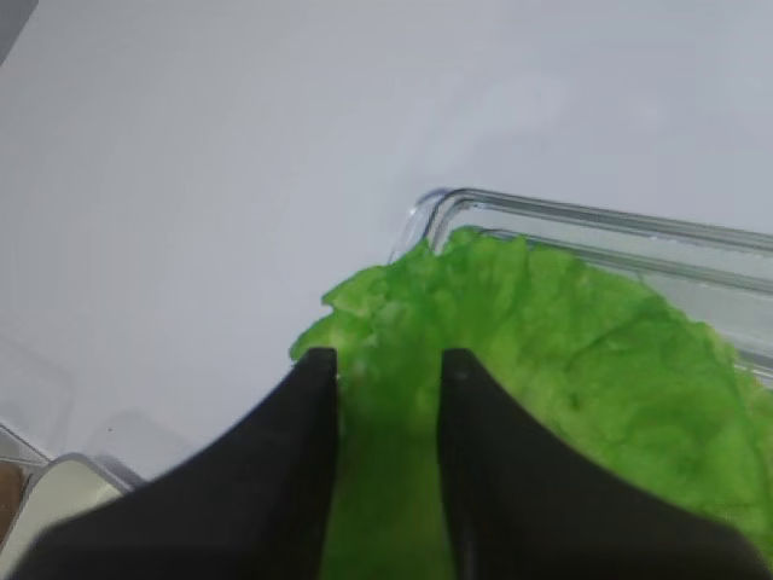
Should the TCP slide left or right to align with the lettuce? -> Right.
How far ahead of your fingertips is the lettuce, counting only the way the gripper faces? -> 17 millimetres.
